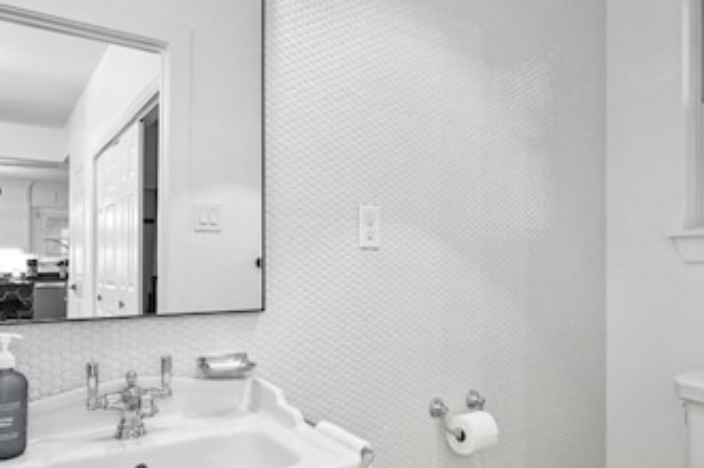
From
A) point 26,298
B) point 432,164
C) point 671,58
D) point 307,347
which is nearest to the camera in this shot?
point 26,298

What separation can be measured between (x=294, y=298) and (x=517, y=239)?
878mm

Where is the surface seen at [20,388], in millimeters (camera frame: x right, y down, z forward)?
(-594, 278, 1019)

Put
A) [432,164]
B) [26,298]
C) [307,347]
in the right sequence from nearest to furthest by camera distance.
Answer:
[26,298], [307,347], [432,164]

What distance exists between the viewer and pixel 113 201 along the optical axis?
1.29 meters

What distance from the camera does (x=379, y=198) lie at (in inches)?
64.2

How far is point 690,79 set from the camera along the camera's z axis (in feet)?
6.89

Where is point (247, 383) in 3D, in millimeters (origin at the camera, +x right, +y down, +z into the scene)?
(-245, 354, 1339)

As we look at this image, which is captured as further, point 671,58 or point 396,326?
point 671,58

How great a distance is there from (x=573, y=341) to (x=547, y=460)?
0.44 m

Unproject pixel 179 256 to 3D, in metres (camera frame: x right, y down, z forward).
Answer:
(-0.39, 0.05, 1.32)

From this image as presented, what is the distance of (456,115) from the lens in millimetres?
1829

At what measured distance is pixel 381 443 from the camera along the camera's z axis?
158 centimetres

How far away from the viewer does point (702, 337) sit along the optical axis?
1979 mm

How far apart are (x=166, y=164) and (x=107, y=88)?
7.9 inches

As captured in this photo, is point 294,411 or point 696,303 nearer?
point 294,411

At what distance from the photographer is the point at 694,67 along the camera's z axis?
2.12 meters

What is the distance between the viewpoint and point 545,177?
6.79 ft

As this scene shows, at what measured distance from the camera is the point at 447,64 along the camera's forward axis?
1815 mm

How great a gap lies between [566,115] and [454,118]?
575 millimetres

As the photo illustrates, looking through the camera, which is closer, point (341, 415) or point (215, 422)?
point (215, 422)

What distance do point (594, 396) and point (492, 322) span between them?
2.13ft

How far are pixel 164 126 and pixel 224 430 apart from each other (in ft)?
2.25
